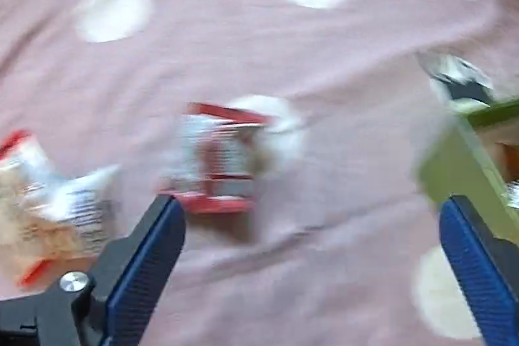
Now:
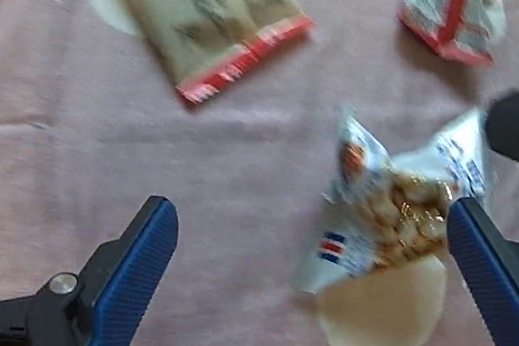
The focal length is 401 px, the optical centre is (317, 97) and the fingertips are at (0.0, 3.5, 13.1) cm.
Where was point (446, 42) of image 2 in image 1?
[203, 201]
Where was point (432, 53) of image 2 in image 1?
[192, 214]
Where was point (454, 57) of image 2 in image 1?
[213, 212]
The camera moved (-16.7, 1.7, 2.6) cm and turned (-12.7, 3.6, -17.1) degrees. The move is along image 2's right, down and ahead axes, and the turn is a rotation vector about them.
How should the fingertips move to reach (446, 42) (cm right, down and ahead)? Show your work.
Same point in image 1: (203, 201)
Lens distortion: small
With the camera's turn undone = (203, 201) rotated by (12.7, -3.6, 17.1) degrees = (166, 71)
Shift in x = 166 − 446 = -280 px
Pixels from centre = 166 − 317 = -151 px
Depth = (focal length × move right − pixels from centre × move ahead) ÷ shift = (401 × (-16.7) − (-151) × 2.6) ÷ (-280) = (-6696.7 − (-392.6)) ÷ (-280) = -6304.1 ÷ (-280) = 22.5 cm
Right of the camera ≈ 7.6 cm
Down from the camera ≈ -3.2 cm
From the fingertips = (right, down, depth) − fingertips = (7.6, -3.2, 22.5) − (0.0, 3.5, 13.1) = (7.6, -6.7, 9.4) cm
Between the fingers? no
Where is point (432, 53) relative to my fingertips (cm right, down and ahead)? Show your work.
Same point in image 1: (192, 214)
Lens distortion: noticeable, but triangulation still works here
With the camera's turn undone = (192, 214) rotated by (12.7, -3.6, 17.1) degrees = (152, 80)
Shift in x = 152 − 432 = -280 px
Pixels from centre = 152 − 317 = -165 px
Depth = (focal length × move right − pixels from centre × move ahead) ÷ shift = (401 × (-16.7) − (-165) × 2.6) ÷ (-280) = (-6696.7 − (-429)) ÷ (-280) = -6267.7 ÷ (-280) = 22.4 cm
Right of the camera ≈ 6.6 cm
Down from the camera ≈ -2.5 cm
From the fingertips = (right, down, depth) − fingertips = (6.6, -2.5, 22.4) − (0.0, 3.5, 13.1) = (6.6, -6.0, 9.3) cm
Between the fingers? no
